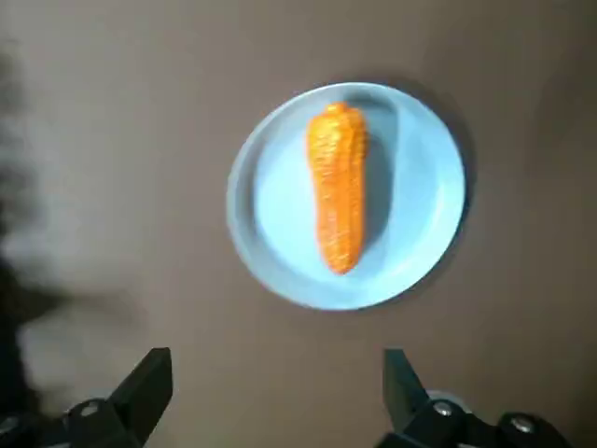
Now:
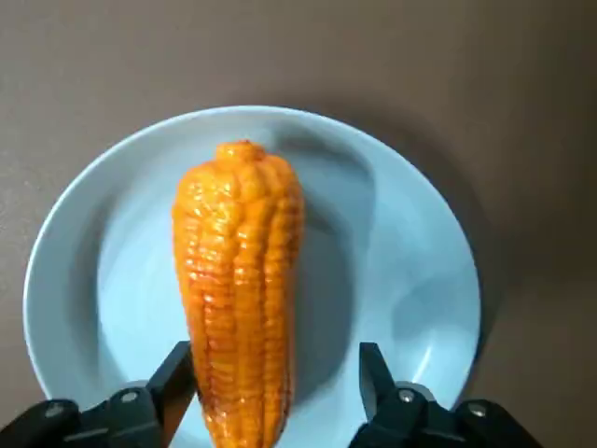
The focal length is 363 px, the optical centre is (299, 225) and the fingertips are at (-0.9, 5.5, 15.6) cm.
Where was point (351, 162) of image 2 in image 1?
[386, 106]
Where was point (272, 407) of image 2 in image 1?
[356, 235]
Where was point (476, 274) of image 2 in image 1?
[459, 158]
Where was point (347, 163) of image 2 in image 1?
[384, 107]
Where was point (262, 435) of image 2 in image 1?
[351, 252]
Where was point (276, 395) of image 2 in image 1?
[358, 229]
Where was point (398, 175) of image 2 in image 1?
[413, 109]
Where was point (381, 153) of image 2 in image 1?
[403, 99]
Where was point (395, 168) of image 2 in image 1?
[411, 105]
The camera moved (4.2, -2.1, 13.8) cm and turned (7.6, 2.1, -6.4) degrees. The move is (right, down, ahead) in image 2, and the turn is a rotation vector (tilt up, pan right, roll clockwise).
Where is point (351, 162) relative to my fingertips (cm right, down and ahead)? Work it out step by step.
Same point in image 1: (386, 106)
Lens distortion: small
Without the rotation = (386, 106) rotated by (-7.6, -2.1, 6.4) degrees = (379, 167)
Shift in x = 379 - 351 = 28 px
Pixels from centre = 379 - 299 = 80 px
Depth = (focal length * move right - pixels from centre * move ahead) / shift = (363 * 4.2 - 80 * 13.8) / 28 = (1524.6 - 1104) / 28 = 420.6 / 28 = 15.0 cm
Right of the camera = (x - centre x) * depth / focal length = (351 - 299) * 15.0 / 363 = 2.1 cm
Down from the camera = (y - centre y) * depth / focal length = (162 - 225) * 15.0 / 363 = -2.6 cm
From the fingertips = (right, down, depth) - fingertips = (2.1, -2.6, 15.0) - (-0.9, 5.5, 15.6) = (3.0, -8.1, -0.6) cm
Between the fingers? no
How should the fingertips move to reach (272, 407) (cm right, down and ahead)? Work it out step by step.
Same point in image 1: (356, 235)
Lens distortion: small
Without the rotation = (356, 235) rotated by (-7.6, -2.1, 6.4) degrees = (339, 289)
Shift in y = 289 - 407 = -118 px
Pixels from centre = 289 - 225 = 64 px
Depth = (focal length * move down - pixels from centre * move ahead) / shift = (363 * (-2.1) - 64 * 13.8) / (-118) = (-762.3 - 883.2) / (-118) = -1645.5 / (-118) = 13.9 cm
Right of the camera = (x - centre x) * depth / focal length = (272 - 299) * 13.9 / 363 = -1.0 cm
Down from the camera = (y - centre y) * depth / focal length = (407 - 225) * 13.9 / 363 = 7.0 cm
From the fingertips = (right, down, depth) - fingertips = (-1.0, 7.0, 13.9) - (-0.9, 5.5, 15.6) = (-0.1, 1.5, -1.7) cm
Between the fingers? maybe
